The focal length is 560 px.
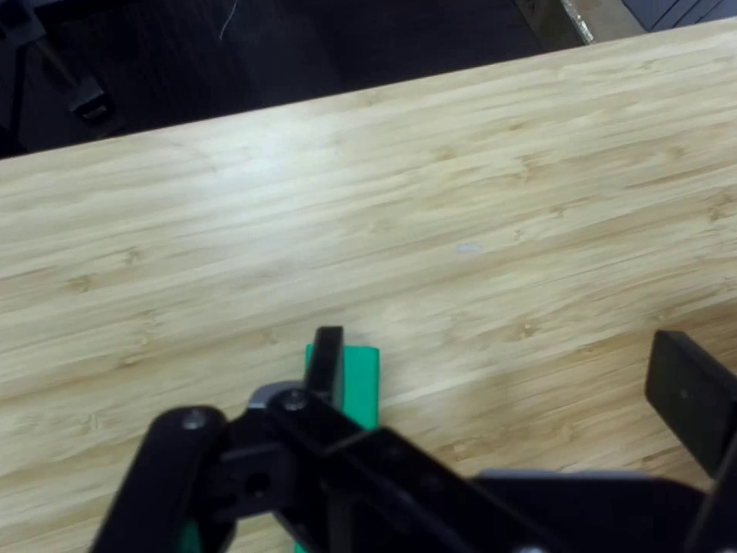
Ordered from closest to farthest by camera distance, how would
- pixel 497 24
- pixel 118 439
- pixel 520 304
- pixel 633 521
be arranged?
1. pixel 633 521
2. pixel 118 439
3. pixel 520 304
4. pixel 497 24

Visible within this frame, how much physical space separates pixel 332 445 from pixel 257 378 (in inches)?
5.36

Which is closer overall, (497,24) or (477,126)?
(477,126)

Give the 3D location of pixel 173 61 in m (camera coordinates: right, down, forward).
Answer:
(-0.385, -0.426, 1.138)

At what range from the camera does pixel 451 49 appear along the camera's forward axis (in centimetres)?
122.3

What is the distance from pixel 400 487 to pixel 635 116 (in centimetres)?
25.3

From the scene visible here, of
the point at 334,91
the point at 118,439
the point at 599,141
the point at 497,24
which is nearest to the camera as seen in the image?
the point at 118,439

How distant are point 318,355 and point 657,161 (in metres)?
0.215

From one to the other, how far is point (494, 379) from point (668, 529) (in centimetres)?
15.4

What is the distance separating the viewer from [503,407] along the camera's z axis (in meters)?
0.234

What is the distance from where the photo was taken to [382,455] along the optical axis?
0.092 m

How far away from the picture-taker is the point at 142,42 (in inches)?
44.86

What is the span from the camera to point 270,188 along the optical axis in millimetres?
244

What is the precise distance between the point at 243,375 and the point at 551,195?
158 millimetres

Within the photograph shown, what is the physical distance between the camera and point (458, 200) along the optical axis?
0.253 meters

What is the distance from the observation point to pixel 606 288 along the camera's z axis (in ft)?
0.823

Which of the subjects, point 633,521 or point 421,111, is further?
point 421,111

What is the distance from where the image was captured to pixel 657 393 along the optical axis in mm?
153

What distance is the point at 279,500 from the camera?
0.117 metres

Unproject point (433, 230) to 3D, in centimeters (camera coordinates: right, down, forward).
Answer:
(2.9, -2.1, 24.8)

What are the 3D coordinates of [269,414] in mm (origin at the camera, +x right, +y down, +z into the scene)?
(-20, 27, 112)

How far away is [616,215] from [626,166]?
0.027 m

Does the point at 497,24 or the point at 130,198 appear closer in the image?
the point at 130,198
